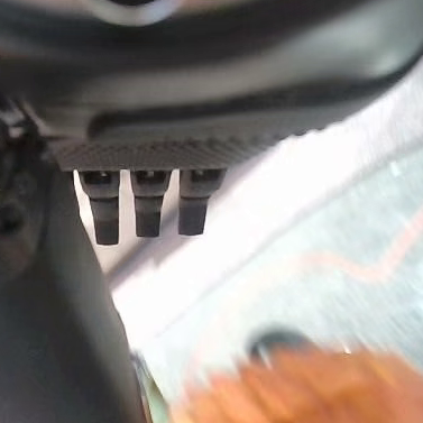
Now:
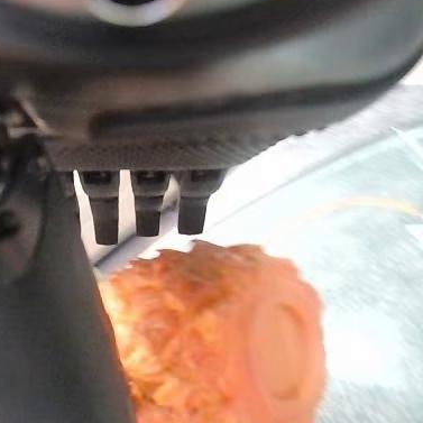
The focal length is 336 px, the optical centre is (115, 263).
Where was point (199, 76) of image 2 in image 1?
on the gripper
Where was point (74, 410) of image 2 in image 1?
on the gripper
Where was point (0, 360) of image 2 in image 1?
on the gripper
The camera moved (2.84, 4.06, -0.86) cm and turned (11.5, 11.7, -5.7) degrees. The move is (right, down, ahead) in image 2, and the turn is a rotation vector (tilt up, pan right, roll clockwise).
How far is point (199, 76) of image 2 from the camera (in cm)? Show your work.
Match in image 1: it moves with the camera, so can't triangulate
Depth ≈ 4.4 cm
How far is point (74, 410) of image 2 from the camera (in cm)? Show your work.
Match in image 1: it moves with the camera, so can't triangulate
Depth ≈ 7.1 cm
